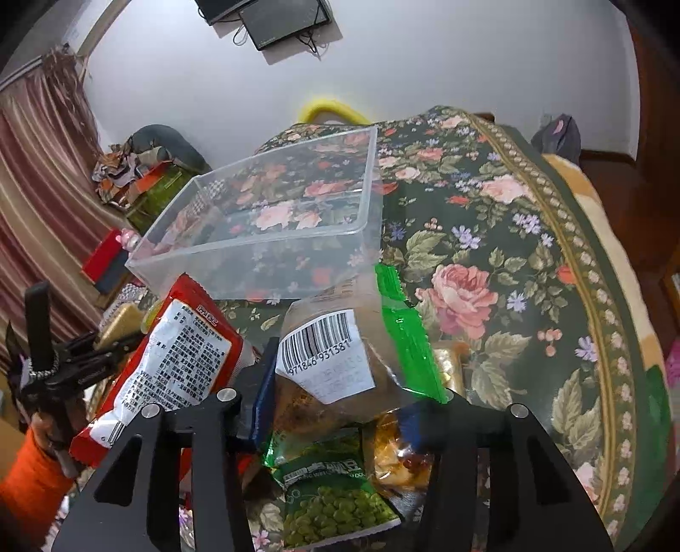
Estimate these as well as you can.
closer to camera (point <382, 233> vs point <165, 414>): point <165, 414>
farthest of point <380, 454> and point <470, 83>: point <470, 83>
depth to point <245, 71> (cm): 102.4
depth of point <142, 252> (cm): 23.5
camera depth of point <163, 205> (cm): 131.6
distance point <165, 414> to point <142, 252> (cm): 24.5
